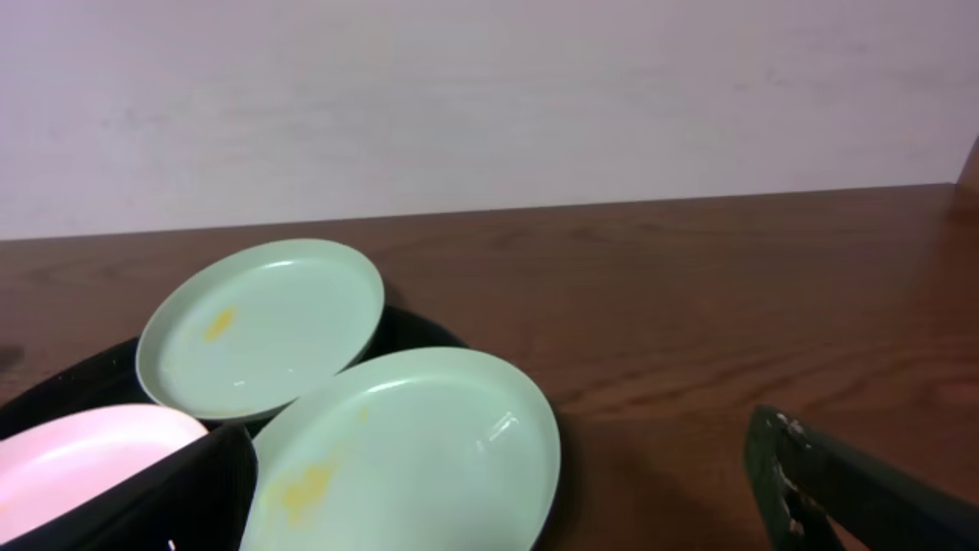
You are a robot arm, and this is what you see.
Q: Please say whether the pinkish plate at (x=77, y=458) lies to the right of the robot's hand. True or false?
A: False
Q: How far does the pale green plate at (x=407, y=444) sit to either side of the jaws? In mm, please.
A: About 47 mm to the left, I think.
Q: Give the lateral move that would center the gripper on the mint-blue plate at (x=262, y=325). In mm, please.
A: Something like 180 mm to the left.
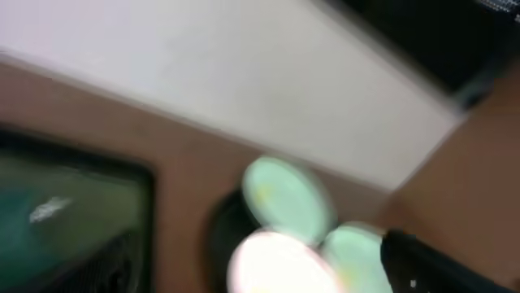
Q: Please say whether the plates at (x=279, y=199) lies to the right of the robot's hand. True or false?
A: True
